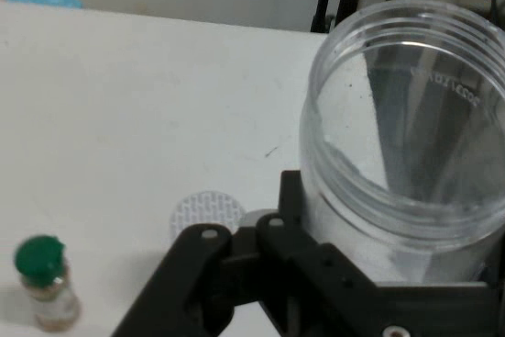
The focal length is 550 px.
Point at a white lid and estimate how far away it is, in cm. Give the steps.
Location: (208, 215)
Edge pixels: (171, 218), (242, 207)
Span in pixels = √((242 - 171)² + (218 - 207)²) = 72 px
True span ≈ 5.9 cm
Depth = focal length · true span / span in pixels = 550 · 5.9 / 72 = 45.1 cm
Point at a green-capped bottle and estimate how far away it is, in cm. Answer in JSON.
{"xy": [47, 280], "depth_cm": 44.3}
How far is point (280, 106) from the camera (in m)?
0.742
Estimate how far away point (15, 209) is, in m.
0.580
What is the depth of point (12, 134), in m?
0.647
